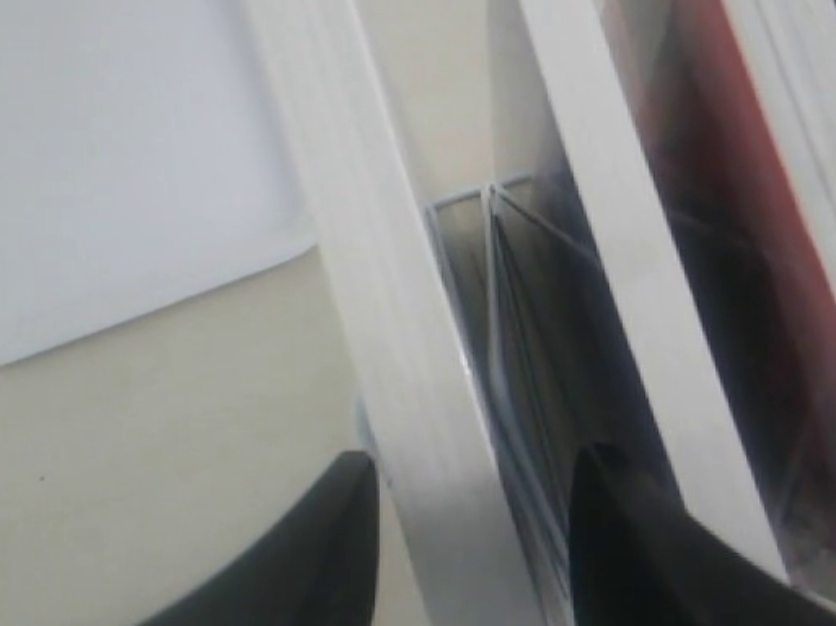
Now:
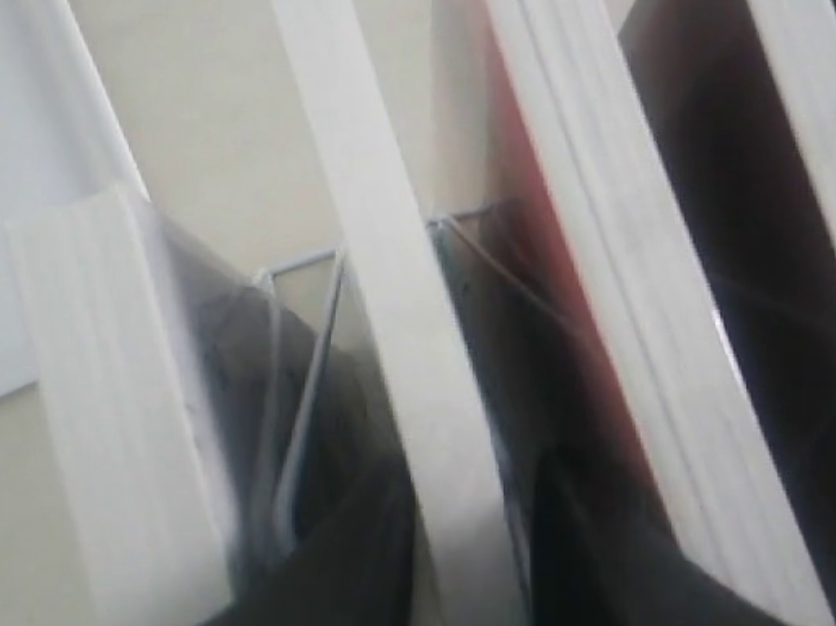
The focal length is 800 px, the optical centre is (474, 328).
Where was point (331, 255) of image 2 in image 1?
[476, 194]
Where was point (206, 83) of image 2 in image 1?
[375, 27]
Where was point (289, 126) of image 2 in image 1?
[449, 70]
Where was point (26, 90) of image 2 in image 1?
[214, 25]
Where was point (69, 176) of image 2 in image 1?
[247, 107]
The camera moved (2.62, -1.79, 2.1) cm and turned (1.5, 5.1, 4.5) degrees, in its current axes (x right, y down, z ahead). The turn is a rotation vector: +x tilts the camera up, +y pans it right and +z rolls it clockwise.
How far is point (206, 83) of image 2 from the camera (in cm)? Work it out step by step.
In image 1: (375, 27)
Lens distortion: small
With the camera's turn undone = (375, 27) rotated by (-1.5, -5.1, -4.5) degrees = (280, 57)
Disparity in x = 280 − 206 = 74 px
Pixels from centre = 280 − 474 = -194 px
Depth = (focal length × move right − pixels from centre × move ahead) ÷ disparity = (800 × 2.62 − (-194) × 2.1) ÷ 74 = (2096 − (-407.4)) ÷ 74 = 2503.4 ÷ 74 = 33.8 cm
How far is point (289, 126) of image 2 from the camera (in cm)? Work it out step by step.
In image 1: (449, 70)
Lens distortion: small
With the camera's turn undone = (449, 70) rotated by (-1.5, -5.1, -4.5) degrees = (358, 97)
Disparity in x = 358 − 289 = 69 px
Pixels from centre = 358 − 474 = -116 px
Depth = (focal length × move right − pixels from centre × move ahead) ÷ disparity = (800 × 2.62 − (-116) × 2.1) ÷ 69 = (2096 − (-243.6)) ÷ 69 = 2339.6 ÷ 69 = 33.9 cm
